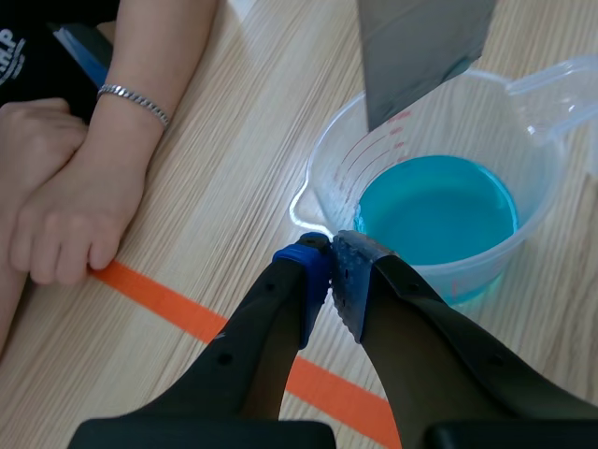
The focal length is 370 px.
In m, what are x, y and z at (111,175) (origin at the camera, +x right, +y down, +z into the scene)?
(-0.156, -0.047, 0.299)

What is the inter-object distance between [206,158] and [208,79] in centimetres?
10.1

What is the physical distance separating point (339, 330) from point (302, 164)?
12.6 cm

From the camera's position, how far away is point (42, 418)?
26.4 cm

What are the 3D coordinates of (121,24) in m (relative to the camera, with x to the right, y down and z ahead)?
(-0.172, -0.199, 0.349)

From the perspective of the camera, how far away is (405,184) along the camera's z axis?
20.7 cm

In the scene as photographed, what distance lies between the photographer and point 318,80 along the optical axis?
1.001 ft

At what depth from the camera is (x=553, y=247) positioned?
18.8cm

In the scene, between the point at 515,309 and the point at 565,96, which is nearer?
the point at 565,96

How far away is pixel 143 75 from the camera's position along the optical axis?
0.33 m

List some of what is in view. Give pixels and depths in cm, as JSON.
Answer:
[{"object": "liquid", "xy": [439, 210], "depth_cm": 20.1}]

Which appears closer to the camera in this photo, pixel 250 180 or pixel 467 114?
pixel 467 114

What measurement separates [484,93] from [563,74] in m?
0.03

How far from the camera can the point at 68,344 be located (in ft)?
0.93

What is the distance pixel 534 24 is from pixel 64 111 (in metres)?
0.39

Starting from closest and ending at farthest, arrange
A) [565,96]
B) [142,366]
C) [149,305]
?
[565,96] → [142,366] → [149,305]

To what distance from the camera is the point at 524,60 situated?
241mm

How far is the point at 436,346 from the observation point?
0.07 meters
